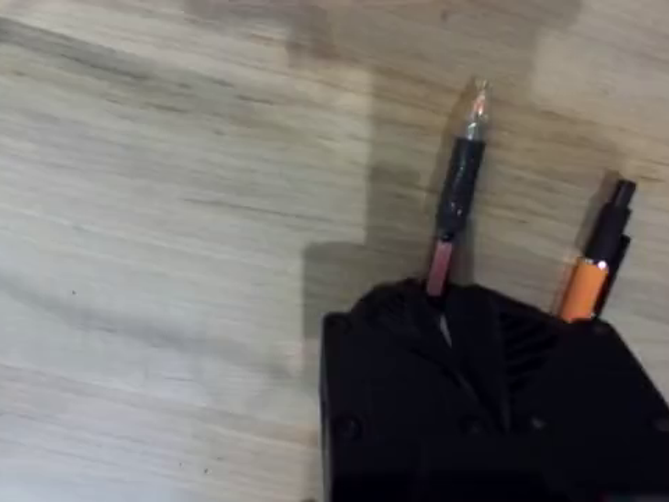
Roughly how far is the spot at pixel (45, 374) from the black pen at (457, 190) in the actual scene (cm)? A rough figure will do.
about 19 cm
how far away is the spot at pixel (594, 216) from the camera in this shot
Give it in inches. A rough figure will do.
about 8 in
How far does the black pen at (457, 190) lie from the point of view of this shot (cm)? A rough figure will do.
about 20 cm
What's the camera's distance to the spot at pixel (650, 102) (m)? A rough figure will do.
about 0.19 m
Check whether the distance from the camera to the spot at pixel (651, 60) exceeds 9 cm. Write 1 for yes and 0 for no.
1
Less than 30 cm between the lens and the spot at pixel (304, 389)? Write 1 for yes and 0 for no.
1
